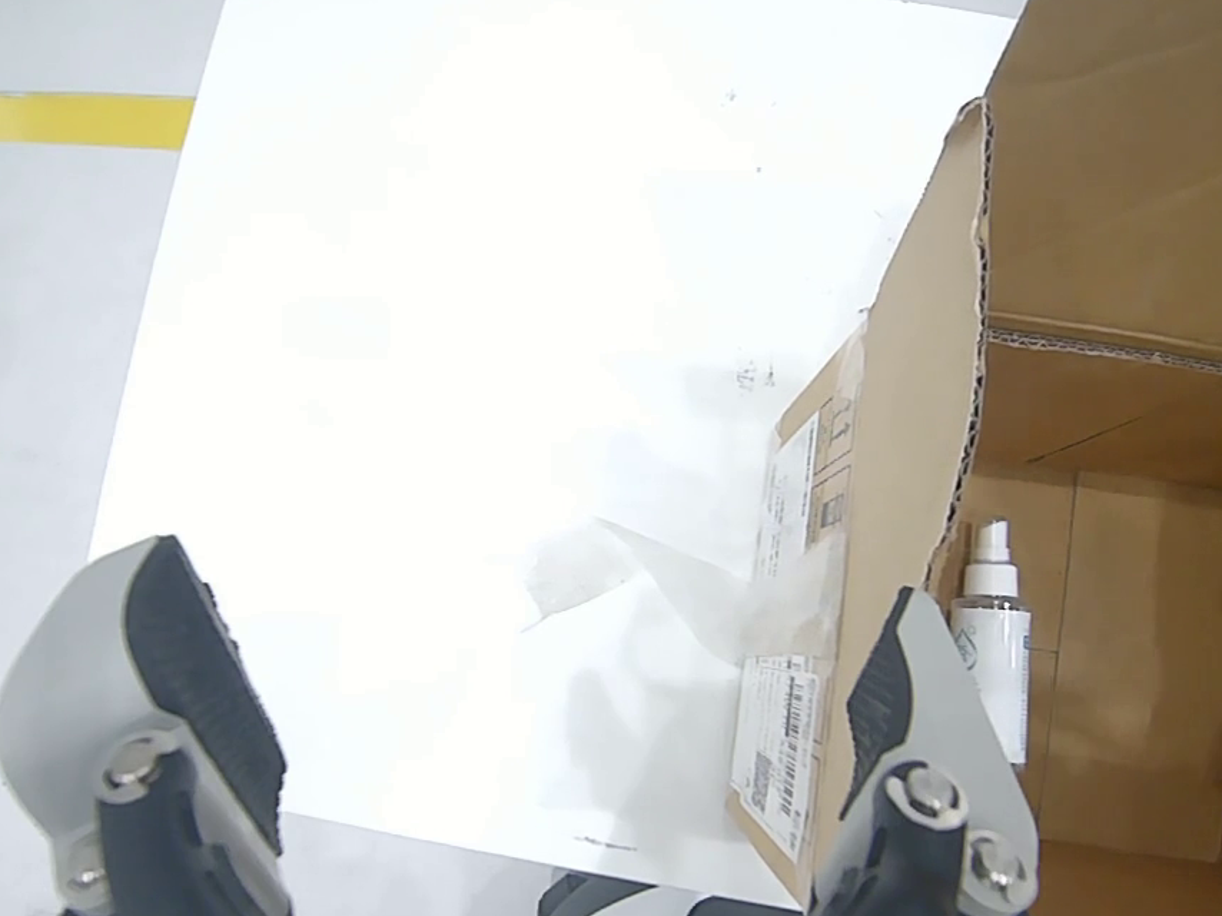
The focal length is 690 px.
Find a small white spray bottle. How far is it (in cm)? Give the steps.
Location: (995, 631)
Endpoints: (972, 542), (1025, 761)
Apparent size = sqrt((1025 - 972)^2 + (761 - 542)^2) = 225 px
Real size ≈ 12.2 cm
Depth = focal length * real size / apparent size = 690 * 12.2 / 225 = 37.4 cm
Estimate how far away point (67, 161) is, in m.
1.15
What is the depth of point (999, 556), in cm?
37.7
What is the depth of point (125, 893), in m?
0.06
